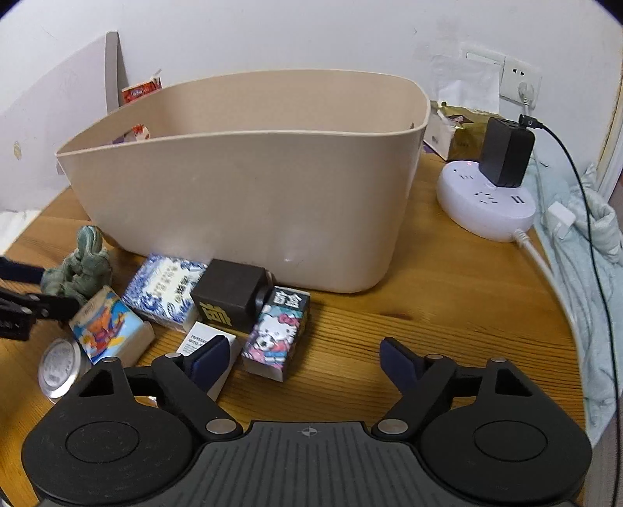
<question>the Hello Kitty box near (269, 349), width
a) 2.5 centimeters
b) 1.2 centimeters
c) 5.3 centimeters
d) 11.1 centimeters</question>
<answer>a) 2.5 centimeters</answer>
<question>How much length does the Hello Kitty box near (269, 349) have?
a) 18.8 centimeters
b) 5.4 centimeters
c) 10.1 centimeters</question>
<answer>b) 5.4 centimeters</answer>
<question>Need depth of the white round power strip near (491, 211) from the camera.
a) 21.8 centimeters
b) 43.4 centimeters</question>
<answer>a) 21.8 centimeters</answer>
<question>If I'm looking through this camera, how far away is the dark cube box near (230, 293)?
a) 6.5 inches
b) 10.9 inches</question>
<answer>a) 6.5 inches</answer>
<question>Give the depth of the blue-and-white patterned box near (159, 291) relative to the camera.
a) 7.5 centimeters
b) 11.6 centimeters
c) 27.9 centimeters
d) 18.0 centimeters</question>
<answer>d) 18.0 centimeters</answer>
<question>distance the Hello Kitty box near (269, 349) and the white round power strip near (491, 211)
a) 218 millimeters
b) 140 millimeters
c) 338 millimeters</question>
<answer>a) 218 millimeters</answer>
